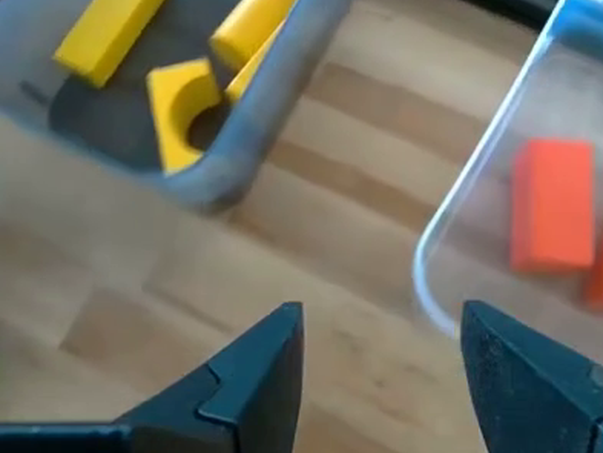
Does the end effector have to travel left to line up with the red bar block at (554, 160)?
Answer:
No.
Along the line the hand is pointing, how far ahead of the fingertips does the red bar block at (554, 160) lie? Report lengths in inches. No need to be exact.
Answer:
5in.
